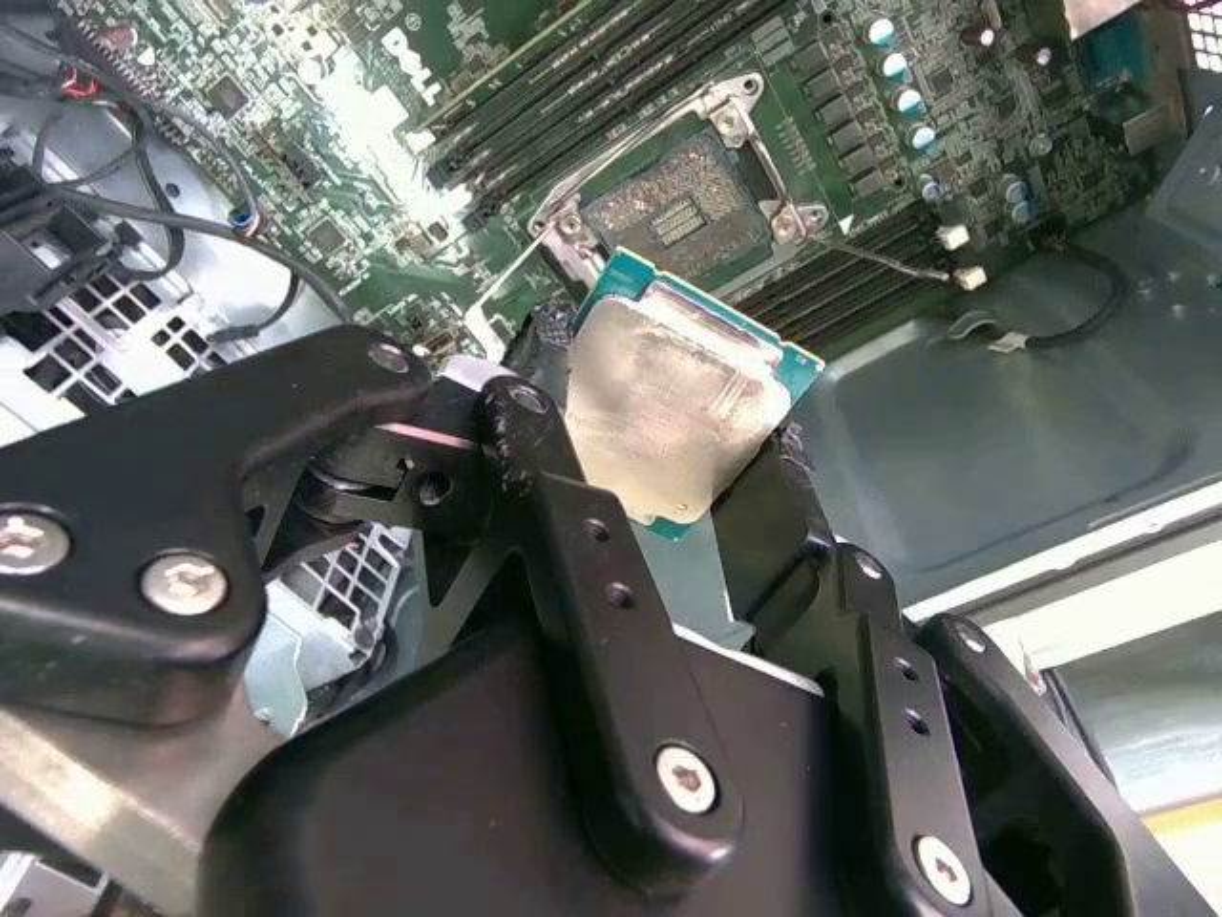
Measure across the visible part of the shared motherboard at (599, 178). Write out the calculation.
True span ≈ 34.3 cm
Opposite edges: (254, 178), (1146, 178)
Apparent span = 1146 - 254 = 892 px
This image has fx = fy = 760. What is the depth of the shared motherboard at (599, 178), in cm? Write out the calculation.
Distance = focal length · true span / apparent span = 760 · 34.3 / 892 = 29.2 cm
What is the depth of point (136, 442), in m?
0.071
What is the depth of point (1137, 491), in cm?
21.0
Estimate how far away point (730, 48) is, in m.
0.263
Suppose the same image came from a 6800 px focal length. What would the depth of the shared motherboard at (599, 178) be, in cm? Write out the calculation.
Distance = focal length · true span / apparent span = 6800 · 34.3 / 892 = 261.5 cm
